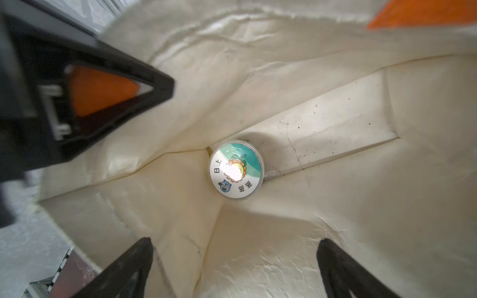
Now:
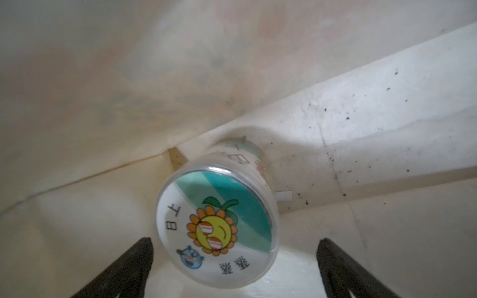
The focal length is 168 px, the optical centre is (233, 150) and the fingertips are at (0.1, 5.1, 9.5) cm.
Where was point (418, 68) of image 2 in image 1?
[325, 103]
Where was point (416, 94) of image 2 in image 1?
[326, 115]
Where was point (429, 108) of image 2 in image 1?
[333, 121]
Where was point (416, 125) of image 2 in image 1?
[329, 129]
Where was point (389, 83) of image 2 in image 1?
[314, 110]
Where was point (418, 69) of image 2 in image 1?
[325, 104]
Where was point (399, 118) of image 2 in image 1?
[321, 126]
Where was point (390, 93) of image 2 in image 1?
[315, 114]
